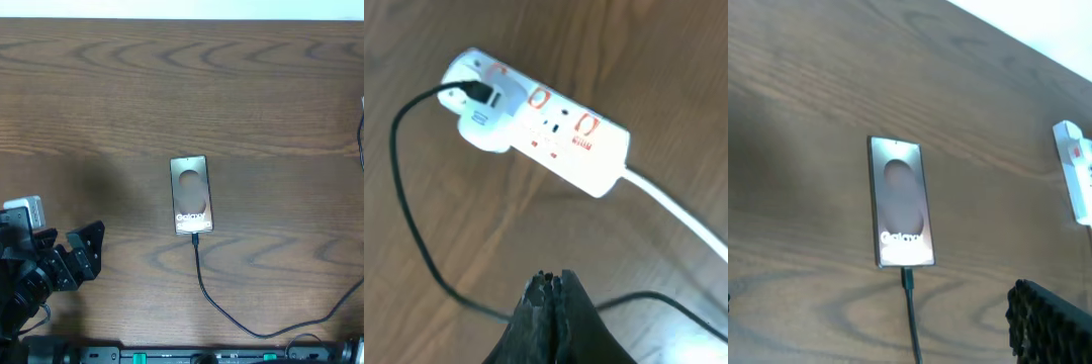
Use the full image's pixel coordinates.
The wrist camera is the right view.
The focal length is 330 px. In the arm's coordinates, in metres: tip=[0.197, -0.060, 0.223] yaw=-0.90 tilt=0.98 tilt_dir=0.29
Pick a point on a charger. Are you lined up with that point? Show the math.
Charger: pixel (908, 280)
Going straight down, the gripper lands at: (735, 317)
Gap right in the picture ≈ 0.178 m
Gap up in the picture ≈ 0.044 m
Picture right, in the arm's axes = (cos(yaw), sin(yaw)) = (cos(-0.90), sin(-0.90)) = (0.622, -0.783)
Picture up, in the arm's axes = (-sin(yaw), cos(yaw)) = (0.783, 0.622)
Move = gap right × picture right + gap up × picture up = 0.178 × (0.622, -0.783) + 0.044 × (0.783, 0.622) = (0.145, -0.112) m
Target = tip + move = (0.197, -0.060) + (0.145, -0.112) = (0.342, -0.172) m
Distance to move = √(0.145² + (-0.112)²) = 0.183 m
Lined up (within 0.02 m)? 0.183 ≥ 0.02, so no
